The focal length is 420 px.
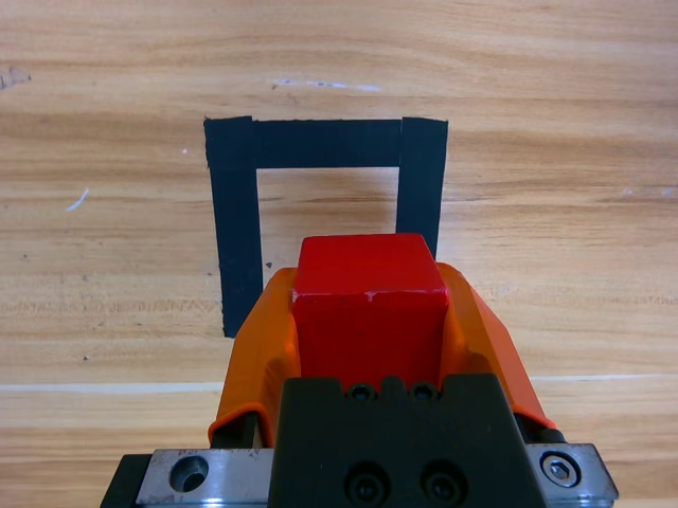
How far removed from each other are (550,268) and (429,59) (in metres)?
0.113

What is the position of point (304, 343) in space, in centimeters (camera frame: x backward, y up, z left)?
(-11.1, -2.3, 0.9)

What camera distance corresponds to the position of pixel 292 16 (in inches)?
6.35

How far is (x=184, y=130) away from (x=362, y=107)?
75 mm

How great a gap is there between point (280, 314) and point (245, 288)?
9.4cm

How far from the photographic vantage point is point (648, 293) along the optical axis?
0.684ft

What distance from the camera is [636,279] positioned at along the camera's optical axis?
0.674 feet

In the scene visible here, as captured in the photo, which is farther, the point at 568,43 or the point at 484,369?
the point at 568,43

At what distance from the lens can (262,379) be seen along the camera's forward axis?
0.297 ft

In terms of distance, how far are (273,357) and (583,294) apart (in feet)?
0.581

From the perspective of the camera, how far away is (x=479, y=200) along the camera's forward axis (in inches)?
7.44

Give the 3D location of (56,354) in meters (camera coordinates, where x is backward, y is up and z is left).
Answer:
(-0.207, -0.049, 0.141)

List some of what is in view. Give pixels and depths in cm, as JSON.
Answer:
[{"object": "red cube", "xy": [369, 307], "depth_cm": 10.6}]

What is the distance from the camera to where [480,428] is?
7.0 cm

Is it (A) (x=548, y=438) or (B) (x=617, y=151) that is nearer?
(A) (x=548, y=438)

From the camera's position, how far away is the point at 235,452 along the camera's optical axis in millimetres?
76

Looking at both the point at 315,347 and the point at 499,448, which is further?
the point at 315,347

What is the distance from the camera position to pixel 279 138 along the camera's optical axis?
177mm
